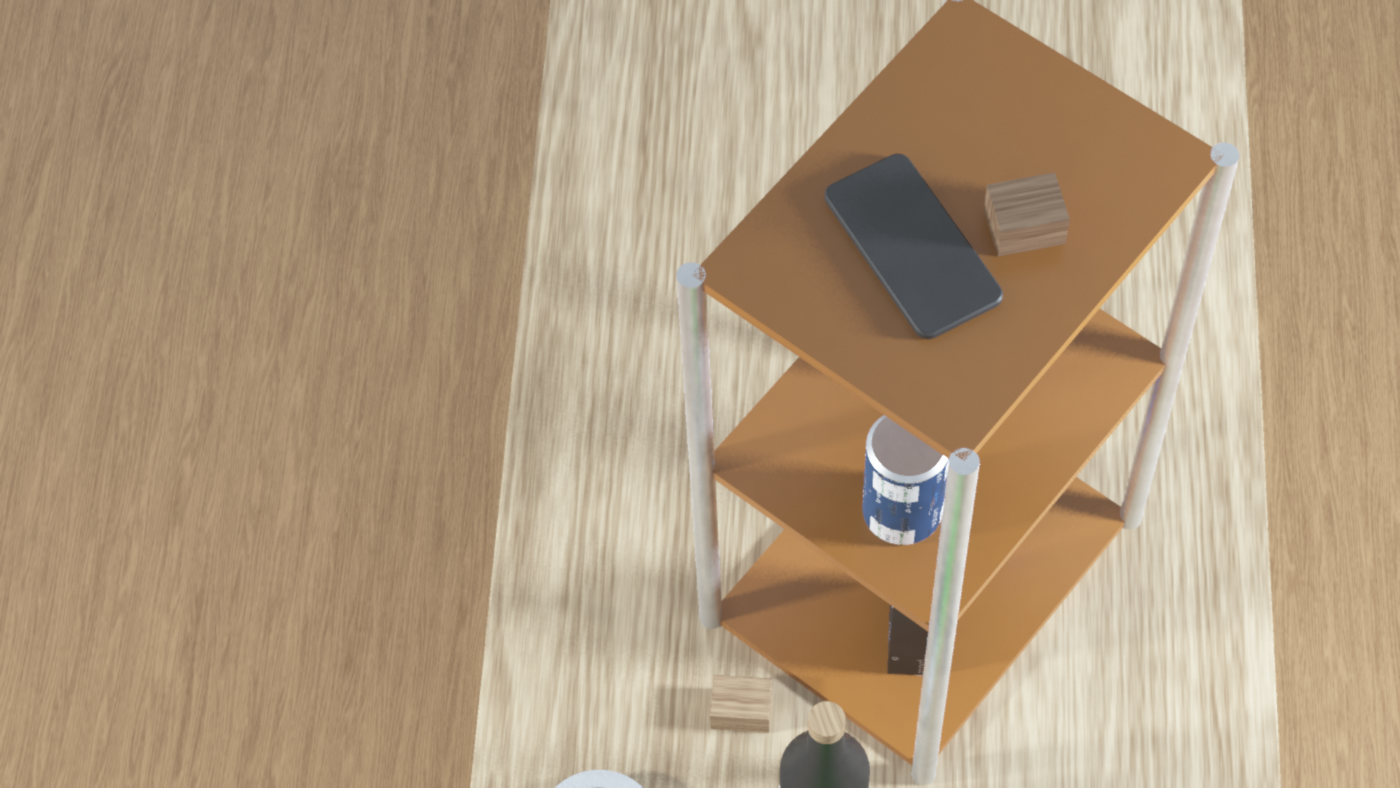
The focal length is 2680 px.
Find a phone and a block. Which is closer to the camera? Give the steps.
Phone: pixel (913, 246), depth: about 196.8 cm
Block: pixel (741, 703), depth: about 244.3 cm
Depths: 196.8 < 244.3
Closer: phone
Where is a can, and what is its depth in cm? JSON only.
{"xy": [902, 484], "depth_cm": 210.0}
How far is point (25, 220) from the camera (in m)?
3.686
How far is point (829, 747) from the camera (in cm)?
216.7
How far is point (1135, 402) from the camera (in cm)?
226.5
